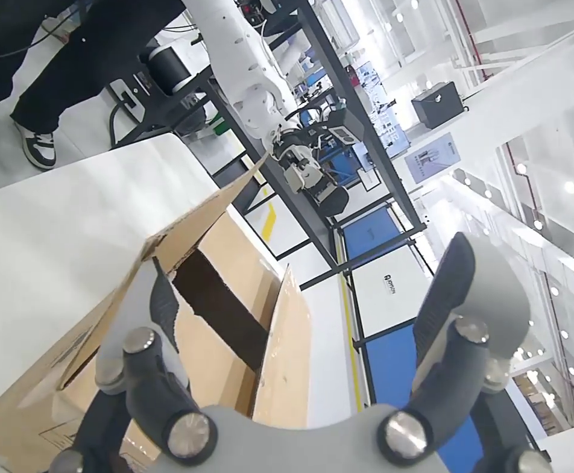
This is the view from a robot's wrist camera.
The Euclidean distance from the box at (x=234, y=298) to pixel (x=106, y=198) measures 27.6cm.
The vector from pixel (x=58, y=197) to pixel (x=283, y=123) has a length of 34.7cm.
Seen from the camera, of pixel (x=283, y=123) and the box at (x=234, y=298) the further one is pixel (x=283, y=123).
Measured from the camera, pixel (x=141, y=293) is 9.5cm away.
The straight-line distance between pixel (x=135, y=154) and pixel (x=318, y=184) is 35.0cm.
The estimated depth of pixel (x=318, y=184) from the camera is 51.9cm.
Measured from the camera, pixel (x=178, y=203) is 60.1cm away.
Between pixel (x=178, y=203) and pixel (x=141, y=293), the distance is 54.2cm.
